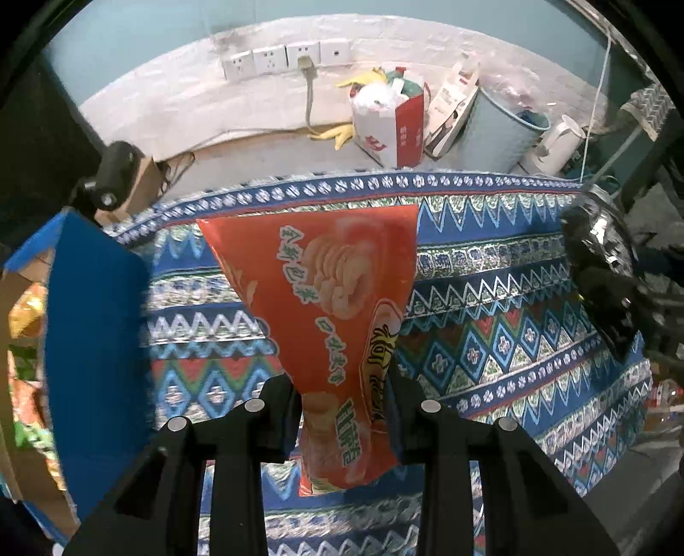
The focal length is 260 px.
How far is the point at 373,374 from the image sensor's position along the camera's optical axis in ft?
0.290

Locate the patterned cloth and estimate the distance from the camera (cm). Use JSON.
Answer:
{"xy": [513, 325], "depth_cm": 21.1}

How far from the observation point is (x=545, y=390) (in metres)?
0.188

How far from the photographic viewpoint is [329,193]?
0.220 metres

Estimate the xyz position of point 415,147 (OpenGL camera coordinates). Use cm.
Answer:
(20.2, 37.8, -61.2)

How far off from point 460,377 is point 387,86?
2.018 ft

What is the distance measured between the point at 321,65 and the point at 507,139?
540 mm

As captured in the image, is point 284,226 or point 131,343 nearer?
point 284,226

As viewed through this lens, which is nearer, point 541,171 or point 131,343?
point 131,343

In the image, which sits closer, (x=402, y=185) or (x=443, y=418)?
(x=443, y=418)

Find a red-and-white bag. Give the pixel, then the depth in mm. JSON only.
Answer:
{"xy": [391, 128], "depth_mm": 513}

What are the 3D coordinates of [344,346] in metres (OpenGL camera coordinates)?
(0.001, -0.018, -0.080)

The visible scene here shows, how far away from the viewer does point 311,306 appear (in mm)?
73

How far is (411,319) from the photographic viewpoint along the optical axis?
210 millimetres

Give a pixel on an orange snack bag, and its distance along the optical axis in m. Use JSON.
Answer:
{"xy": [329, 317], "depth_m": 0.075}

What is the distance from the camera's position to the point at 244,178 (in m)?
0.694

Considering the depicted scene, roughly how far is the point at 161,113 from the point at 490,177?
85.4 cm

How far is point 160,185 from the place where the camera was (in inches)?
27.19

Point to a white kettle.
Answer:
[556,143]

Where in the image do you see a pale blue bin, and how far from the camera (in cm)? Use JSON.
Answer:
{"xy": [500, 133], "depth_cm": 52.0}

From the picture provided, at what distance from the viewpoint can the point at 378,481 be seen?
0.541 feet

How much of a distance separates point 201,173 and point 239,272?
846 millimetres
